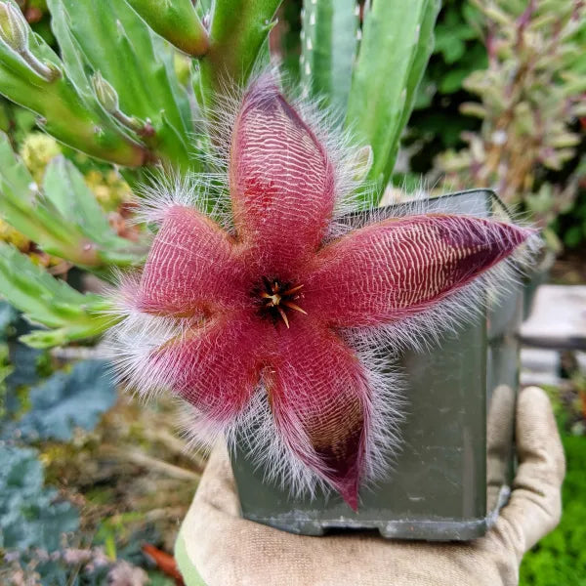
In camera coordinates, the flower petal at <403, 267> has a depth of 25.1 centimeters.
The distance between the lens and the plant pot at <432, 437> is 28.1 centimeters.
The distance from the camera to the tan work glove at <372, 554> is 29.7 centimeters.
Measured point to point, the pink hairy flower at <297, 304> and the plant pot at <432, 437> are 6.7 centimeters apart.
